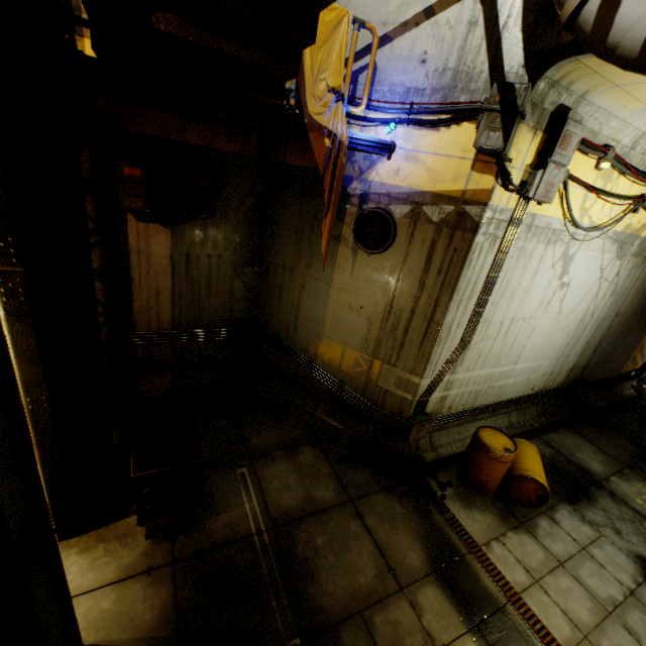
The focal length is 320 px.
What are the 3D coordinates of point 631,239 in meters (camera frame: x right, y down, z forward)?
(7.14, -1.93, 7.48)

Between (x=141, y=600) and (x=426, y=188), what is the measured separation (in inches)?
282

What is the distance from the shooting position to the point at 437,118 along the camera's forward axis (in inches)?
195

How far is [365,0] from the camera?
5.01 m

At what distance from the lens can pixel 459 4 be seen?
14.8 ft

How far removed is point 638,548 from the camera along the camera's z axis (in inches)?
244

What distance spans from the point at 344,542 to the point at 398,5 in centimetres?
839

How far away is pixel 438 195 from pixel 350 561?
600 cm

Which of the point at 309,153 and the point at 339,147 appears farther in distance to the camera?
the point at 309,153

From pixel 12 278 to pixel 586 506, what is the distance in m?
10.3

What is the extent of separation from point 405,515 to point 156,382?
6.08 m

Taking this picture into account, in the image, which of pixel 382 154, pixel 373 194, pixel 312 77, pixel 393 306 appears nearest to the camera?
pixel 312 77

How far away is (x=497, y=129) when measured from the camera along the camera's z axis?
441cm

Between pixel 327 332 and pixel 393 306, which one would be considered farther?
pixel 327 332

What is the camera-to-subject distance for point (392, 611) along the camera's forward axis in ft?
14.9

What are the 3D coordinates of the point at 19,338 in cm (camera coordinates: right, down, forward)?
(-306, 16, 326)

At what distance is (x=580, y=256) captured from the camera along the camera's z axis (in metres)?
6.86

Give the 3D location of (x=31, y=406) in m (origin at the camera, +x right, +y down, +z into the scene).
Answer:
(-3.24, 0.93, 3.60)

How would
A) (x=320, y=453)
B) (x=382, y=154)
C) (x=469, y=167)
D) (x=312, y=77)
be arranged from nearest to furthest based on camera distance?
(x=312, y=77) < (x=469, y=167) < (x=382, y=154) < (x=320, y=453)

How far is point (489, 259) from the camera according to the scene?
18.4 feet

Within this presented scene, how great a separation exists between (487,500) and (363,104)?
25.2 feet

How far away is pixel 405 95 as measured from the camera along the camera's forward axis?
5121 mm

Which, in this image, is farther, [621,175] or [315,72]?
[621,175]
